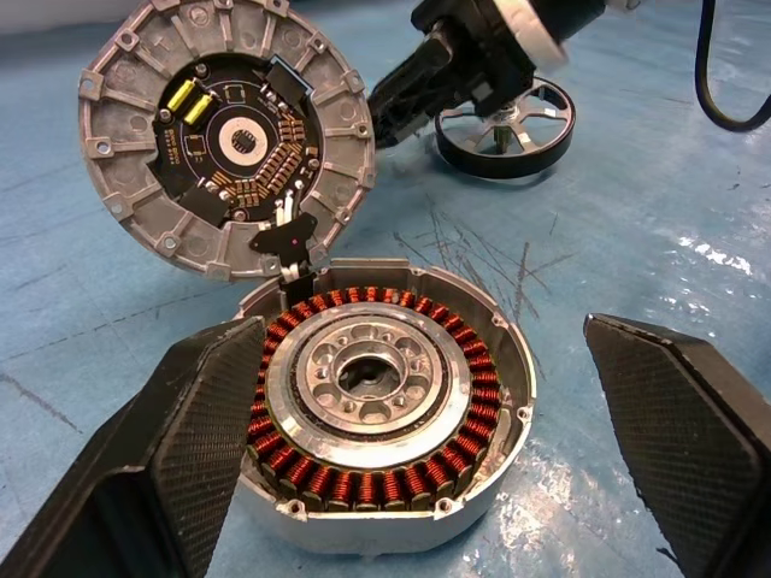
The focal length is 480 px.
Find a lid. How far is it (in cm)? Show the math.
Pixel: (229, 143)
Endpoints: (81, 140), (372, 140)
Span in pixels = 372 - 81 = 291 px
True span ≈ 9.0 cm
Distance from the camera = focal length * true span / span in pixels = 480 * 9.0 / 291 = 14.8 cm
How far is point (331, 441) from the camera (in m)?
0.12
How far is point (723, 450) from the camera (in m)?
0.06
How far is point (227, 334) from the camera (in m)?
0.09
